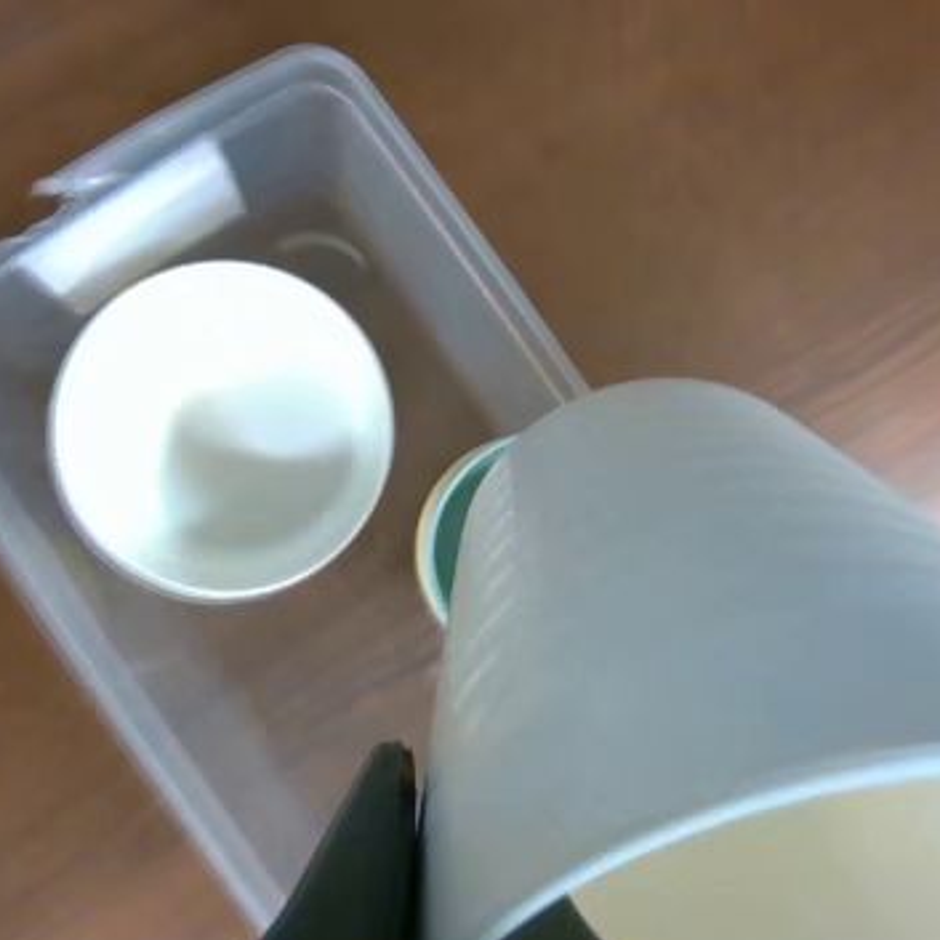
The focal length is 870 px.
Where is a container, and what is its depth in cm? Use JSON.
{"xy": [251, 693], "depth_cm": 37.3}
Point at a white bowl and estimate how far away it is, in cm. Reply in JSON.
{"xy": [219, 395], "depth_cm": 35.4}
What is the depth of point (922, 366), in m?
0.405
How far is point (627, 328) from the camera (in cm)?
39.5
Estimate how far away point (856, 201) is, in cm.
40.7
